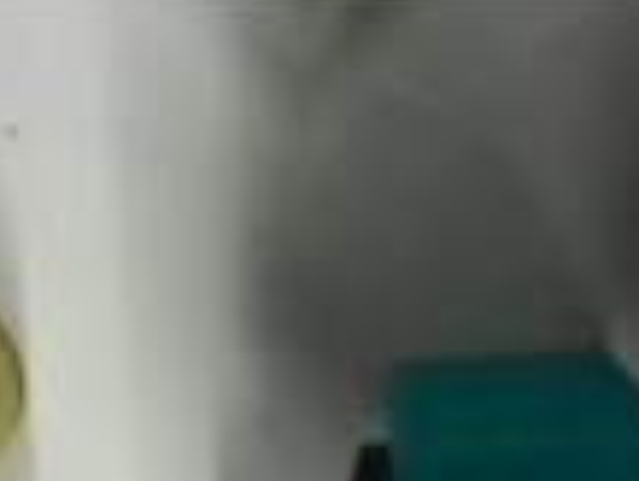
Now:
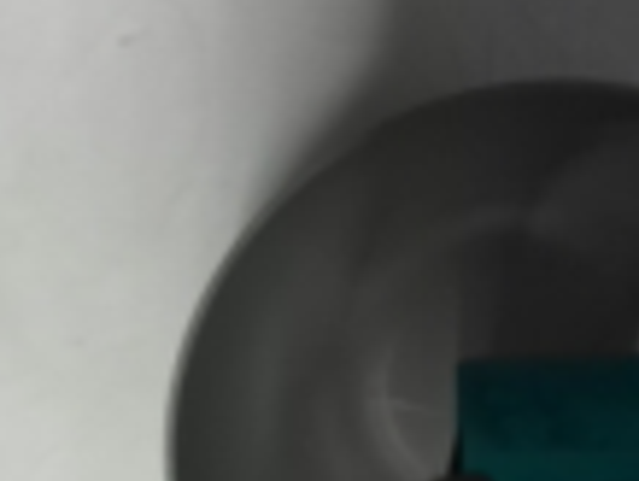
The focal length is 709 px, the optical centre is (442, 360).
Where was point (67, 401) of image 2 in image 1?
out of view
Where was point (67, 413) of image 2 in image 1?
out of view
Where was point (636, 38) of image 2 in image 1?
out of view
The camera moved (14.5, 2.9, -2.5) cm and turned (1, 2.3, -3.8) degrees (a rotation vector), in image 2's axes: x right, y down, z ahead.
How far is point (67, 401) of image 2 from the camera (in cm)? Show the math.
In image 1: out of view, so can't triangulate
Depth ≈ 21.6 cm
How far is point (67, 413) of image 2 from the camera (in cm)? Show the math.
In image 1: out of view, so can't triangulate
Depth ≈ 21.7 cm
